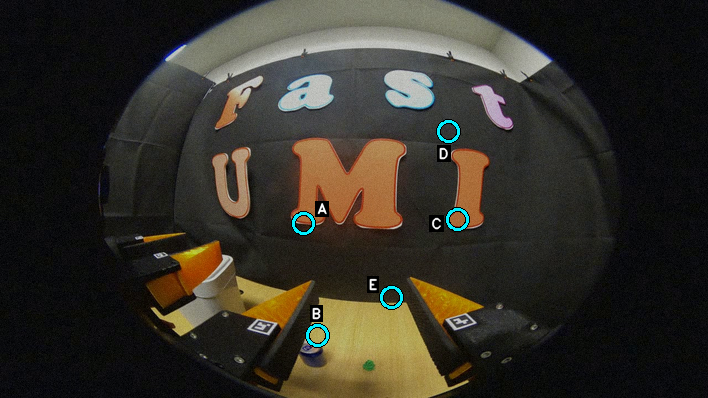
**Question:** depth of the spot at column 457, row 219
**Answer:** The distance from the camera to the spot at column 457, row 219 is 19.8 inches.

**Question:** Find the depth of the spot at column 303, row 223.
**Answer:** The depth of the spot at column 303, row 223 is 21.6 inches.

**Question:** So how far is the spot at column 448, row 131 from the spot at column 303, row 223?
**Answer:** The distance of the spot at column 448, row 131 from the spot at column 303, row 223 is about 23.2 inches.

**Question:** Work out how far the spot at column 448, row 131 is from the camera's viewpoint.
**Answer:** The distance between the lens and the spot at column 448, row 131 is 18.9 inches.

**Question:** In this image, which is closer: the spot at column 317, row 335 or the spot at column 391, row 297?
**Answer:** Of the spot at column 317, row 335 and the spot at column 391, row 297, the shallower in depth is the spot at column 317, row 335.

